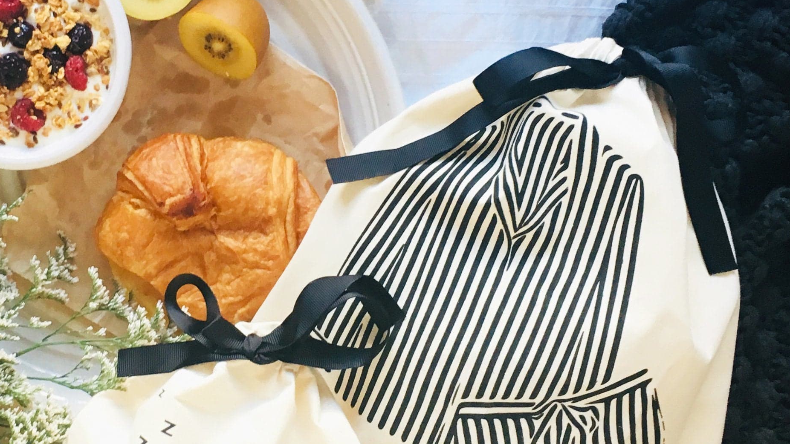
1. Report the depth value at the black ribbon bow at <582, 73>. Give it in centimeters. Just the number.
81.8
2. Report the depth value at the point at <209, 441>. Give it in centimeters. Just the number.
79.7
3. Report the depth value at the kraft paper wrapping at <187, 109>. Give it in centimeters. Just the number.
90.7
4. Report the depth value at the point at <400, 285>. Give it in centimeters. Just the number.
81.3
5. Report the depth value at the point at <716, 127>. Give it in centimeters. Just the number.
82.7
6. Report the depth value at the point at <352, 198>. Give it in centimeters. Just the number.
82.5
